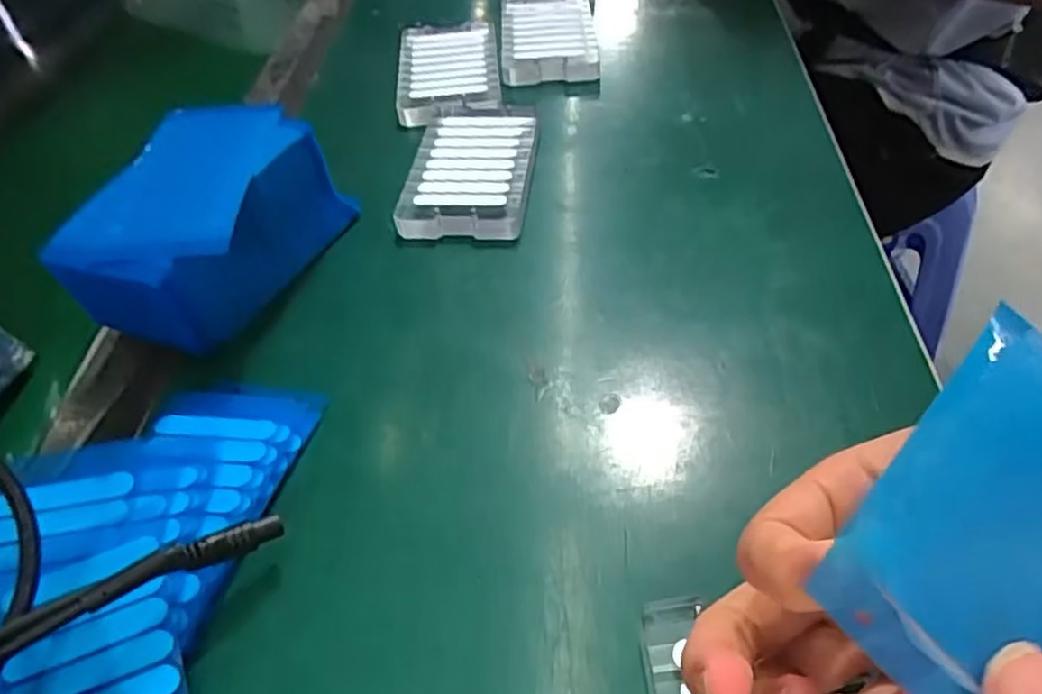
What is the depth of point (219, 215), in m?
0.312
